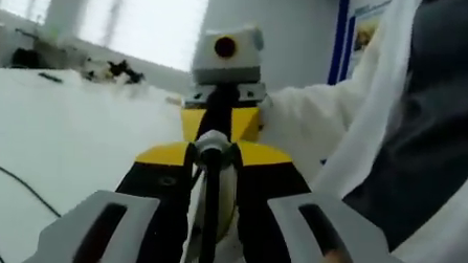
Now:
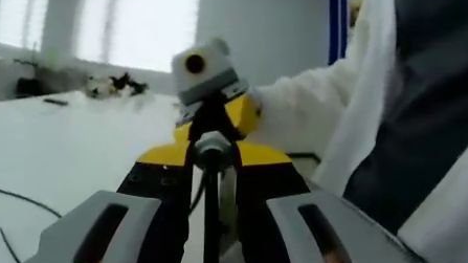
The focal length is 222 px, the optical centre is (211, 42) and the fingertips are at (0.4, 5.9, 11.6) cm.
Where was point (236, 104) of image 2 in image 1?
[241, 112]
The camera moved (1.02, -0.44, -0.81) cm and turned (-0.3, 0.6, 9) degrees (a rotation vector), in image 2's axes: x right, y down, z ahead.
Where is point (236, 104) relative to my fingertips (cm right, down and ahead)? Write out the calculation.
Same point in image 1: (241, 112)
Lens distortion: too large to triangulate
Depth by eye: about 17.6 cm
Right of the camera: about 2.0 cm
Down from the camera: about 5.1 cm
From the fingertips = (right, down, depth) - fingertips = (2.0, 5.1, 17.6) - (0.4, 5.9, 11.6) = (1.6, -0.8, 6.0) cm
Between the fingers? no
